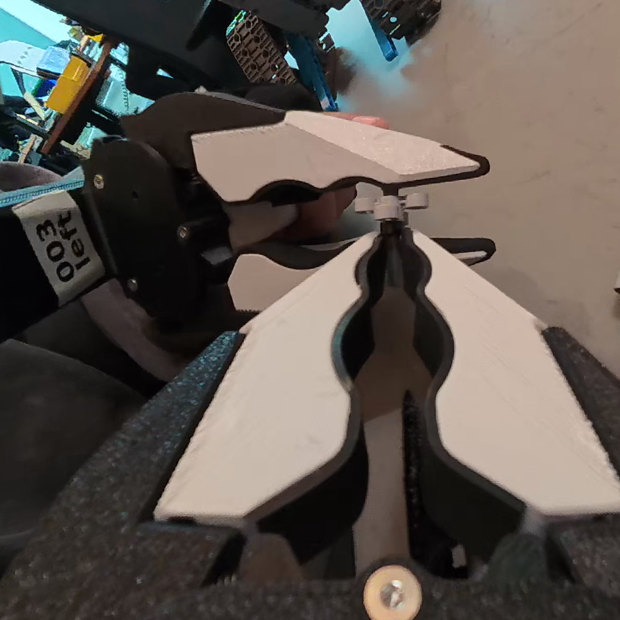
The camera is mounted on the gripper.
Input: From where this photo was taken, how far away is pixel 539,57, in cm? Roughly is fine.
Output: Around 23 cm
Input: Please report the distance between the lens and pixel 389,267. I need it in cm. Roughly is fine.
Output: Around 14 cm
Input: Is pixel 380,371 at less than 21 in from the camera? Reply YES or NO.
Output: YES
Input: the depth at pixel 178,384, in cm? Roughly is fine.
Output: Around 9 cm
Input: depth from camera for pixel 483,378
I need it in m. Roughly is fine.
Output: Around 0.08 m
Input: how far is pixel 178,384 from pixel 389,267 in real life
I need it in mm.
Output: Around 71 mm
